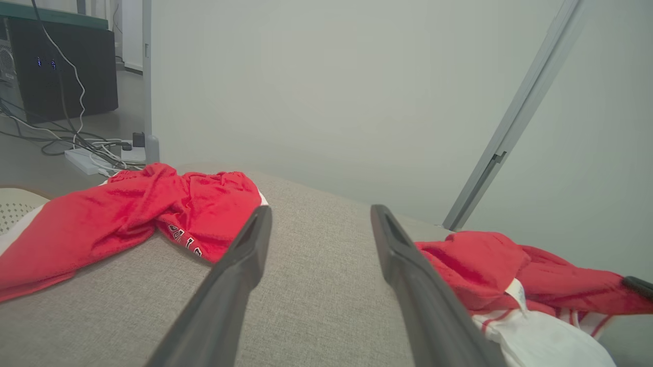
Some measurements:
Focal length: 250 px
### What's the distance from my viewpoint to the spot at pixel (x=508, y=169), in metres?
0.688 metres.

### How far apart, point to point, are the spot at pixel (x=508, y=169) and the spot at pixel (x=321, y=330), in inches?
~28.4 inches

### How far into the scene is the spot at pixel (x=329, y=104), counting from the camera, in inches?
Roughly 26.4 inches.

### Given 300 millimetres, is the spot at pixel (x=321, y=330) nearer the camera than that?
yes

